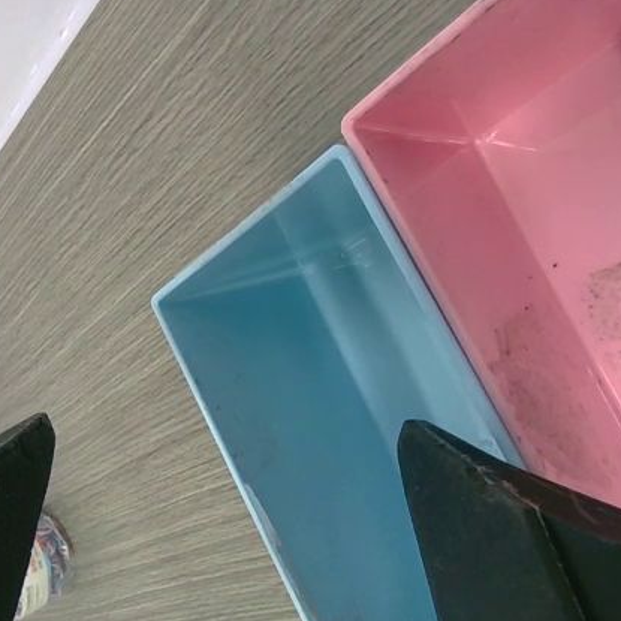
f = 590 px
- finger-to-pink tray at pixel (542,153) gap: 11.1 cm
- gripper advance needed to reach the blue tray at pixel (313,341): 4.9 cm
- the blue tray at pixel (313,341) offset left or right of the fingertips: 2.6 cm to the right
